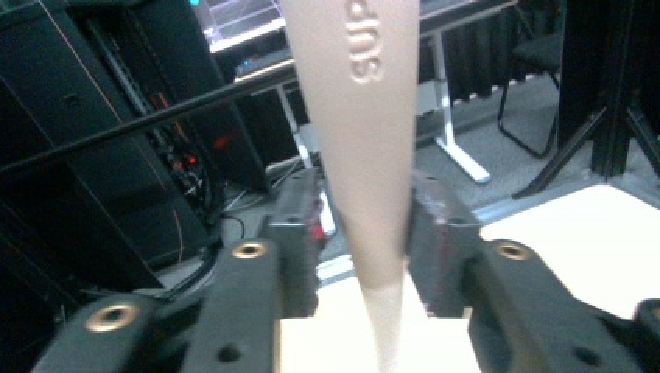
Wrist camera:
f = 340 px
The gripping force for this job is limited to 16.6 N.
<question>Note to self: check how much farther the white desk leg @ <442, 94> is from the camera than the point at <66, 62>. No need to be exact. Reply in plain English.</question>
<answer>I'd say 0.5 m.</answer>
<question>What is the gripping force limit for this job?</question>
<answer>The gripping force limit is 16.6 N.</answer>
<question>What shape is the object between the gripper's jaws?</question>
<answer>It is long and narrow, tapering from a wider top to a thinner lower end.</answer>
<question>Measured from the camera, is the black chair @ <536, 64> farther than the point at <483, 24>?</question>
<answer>no</answer>
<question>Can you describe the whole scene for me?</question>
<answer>A dark gripper holds a pale beige object with raised lettering above a bright white surface. Behind it are dark equipment cabinets with cables on the left, and pale desk legs and a dark chair on a grey floor. A dark bar runs across the view behind the held object.</answer>
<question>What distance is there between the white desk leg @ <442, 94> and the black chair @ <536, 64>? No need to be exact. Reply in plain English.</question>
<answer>They're about 0.4 m apart.</answer>
